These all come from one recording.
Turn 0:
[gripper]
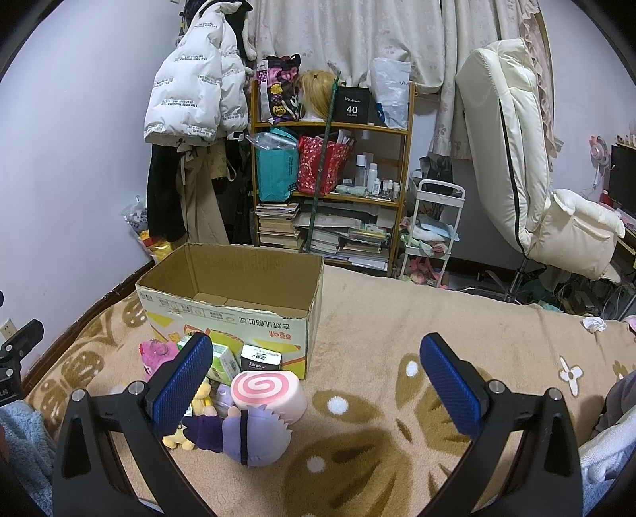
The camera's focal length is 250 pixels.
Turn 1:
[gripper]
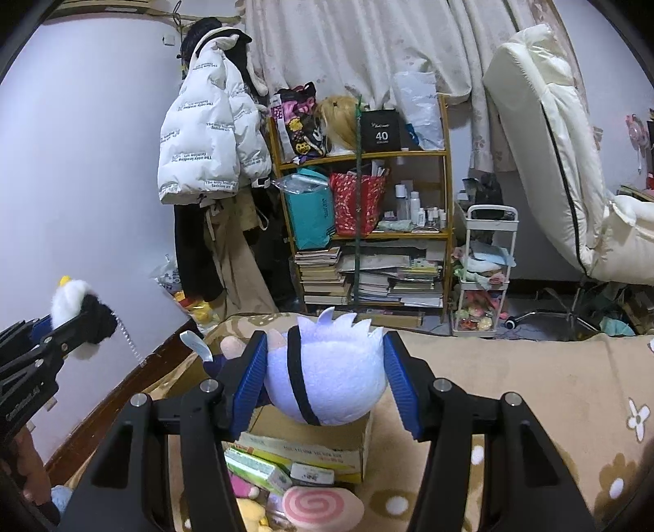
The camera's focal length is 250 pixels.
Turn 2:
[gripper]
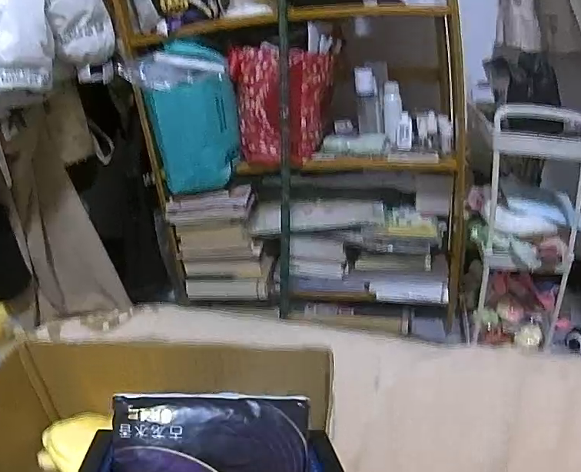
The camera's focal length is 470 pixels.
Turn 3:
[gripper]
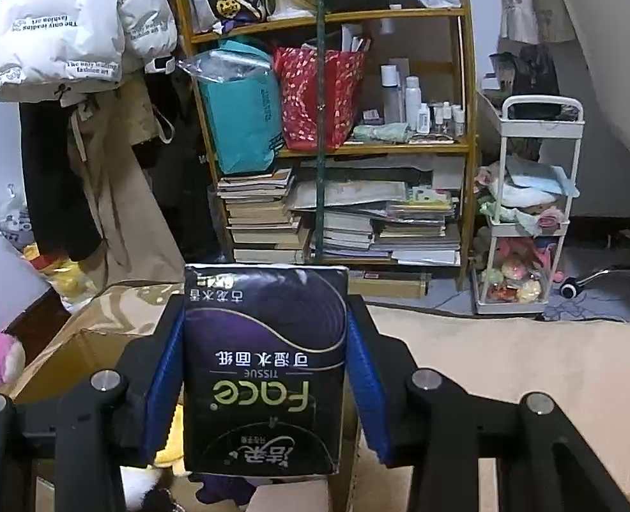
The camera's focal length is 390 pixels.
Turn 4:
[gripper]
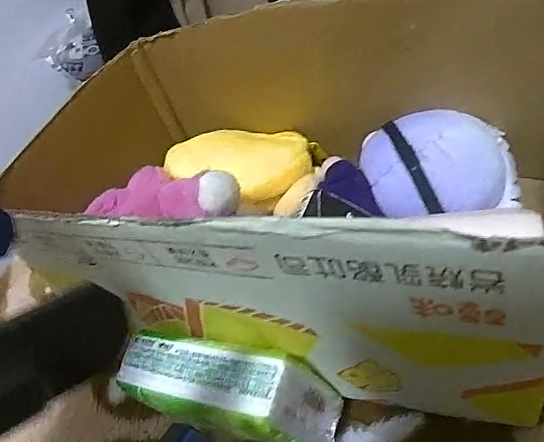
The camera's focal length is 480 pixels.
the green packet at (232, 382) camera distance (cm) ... 14.9
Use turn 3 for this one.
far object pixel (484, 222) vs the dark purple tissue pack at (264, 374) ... pixel (484, 222)
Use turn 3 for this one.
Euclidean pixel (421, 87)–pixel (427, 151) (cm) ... 24.7
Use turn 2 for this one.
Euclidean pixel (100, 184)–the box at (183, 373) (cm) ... 92.5
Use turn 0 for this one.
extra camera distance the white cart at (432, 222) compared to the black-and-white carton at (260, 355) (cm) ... 74.3
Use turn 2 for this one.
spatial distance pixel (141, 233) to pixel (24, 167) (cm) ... 35.0
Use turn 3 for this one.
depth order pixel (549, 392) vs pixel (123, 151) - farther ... pixel (123, 151)
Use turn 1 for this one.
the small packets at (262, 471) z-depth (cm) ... 20.4
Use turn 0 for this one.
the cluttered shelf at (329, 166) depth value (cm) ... 99.3
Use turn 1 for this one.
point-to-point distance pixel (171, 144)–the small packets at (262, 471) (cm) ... 88.7
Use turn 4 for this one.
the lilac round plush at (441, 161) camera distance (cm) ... 19.4
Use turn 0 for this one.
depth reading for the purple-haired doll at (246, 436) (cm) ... 17.9
